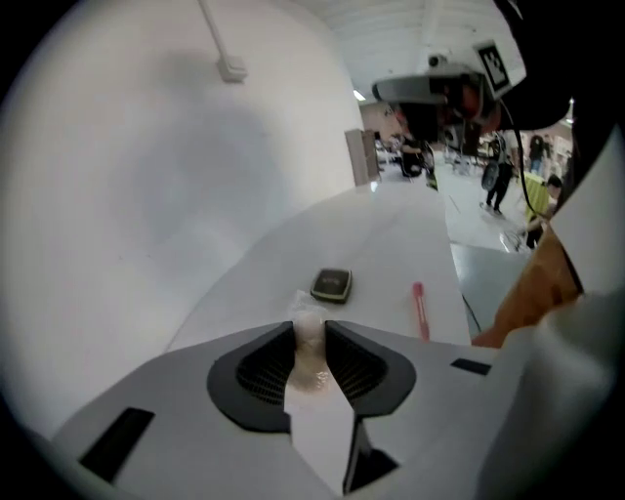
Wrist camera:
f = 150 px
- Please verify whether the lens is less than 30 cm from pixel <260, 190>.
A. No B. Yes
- A
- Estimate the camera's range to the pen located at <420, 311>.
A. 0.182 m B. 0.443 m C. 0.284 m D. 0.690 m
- A
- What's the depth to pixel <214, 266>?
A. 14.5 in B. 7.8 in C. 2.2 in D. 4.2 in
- A
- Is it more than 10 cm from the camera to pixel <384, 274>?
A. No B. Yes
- B
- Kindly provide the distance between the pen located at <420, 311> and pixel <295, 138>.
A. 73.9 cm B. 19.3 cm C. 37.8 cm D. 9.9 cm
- A
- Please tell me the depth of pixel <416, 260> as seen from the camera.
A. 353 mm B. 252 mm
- B
